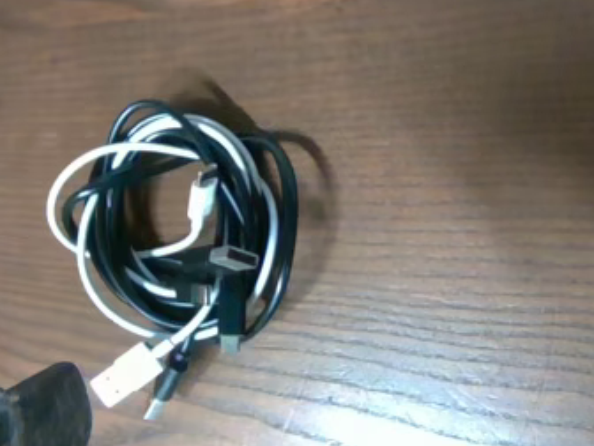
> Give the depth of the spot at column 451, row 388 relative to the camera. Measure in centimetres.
20.0 cm
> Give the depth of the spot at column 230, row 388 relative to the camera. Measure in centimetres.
23.8 cm
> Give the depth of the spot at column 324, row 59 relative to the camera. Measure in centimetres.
22.8 cm
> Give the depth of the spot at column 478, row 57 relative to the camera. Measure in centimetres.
20.2 cm
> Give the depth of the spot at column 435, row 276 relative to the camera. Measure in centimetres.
20.5 cm
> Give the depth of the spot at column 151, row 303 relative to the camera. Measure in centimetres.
23.7 cm
